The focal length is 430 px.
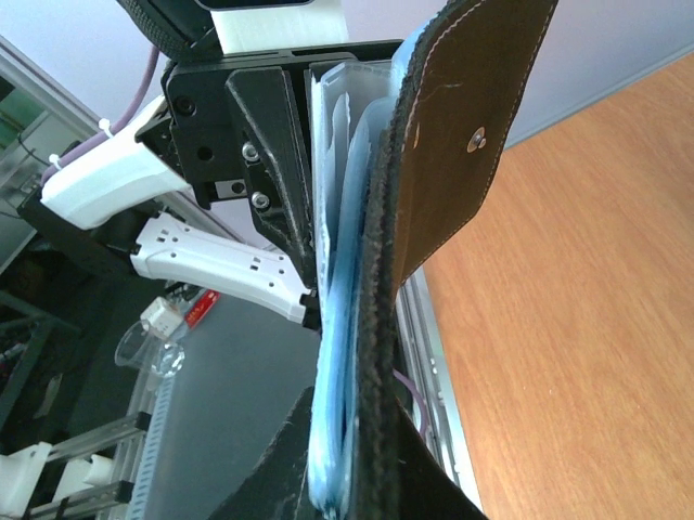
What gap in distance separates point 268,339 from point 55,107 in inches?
18.14

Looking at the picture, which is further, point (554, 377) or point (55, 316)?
point (55, 316)

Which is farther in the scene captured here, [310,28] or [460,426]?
[460,426]

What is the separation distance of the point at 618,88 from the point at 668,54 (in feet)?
0.282

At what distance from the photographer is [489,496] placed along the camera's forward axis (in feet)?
1.284

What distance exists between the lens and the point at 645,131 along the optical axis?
52.1cm

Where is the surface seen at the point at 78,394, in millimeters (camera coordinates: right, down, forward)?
(-1810, 942, 2878)

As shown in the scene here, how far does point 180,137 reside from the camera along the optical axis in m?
0.173

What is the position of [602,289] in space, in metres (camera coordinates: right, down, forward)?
(0.270, 0.034, 0.441)

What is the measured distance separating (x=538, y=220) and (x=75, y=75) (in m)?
0.660

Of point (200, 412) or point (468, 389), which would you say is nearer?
point (468, 389)

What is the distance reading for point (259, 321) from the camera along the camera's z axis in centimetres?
73.9

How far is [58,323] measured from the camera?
134.17 inches

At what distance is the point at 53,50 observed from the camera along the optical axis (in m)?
0.569

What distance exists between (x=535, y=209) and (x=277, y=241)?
479 mm

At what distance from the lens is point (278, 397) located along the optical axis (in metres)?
0.612

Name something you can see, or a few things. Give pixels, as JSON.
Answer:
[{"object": "card holder", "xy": [455, 130]}]

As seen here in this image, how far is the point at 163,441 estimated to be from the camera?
2.302 ft
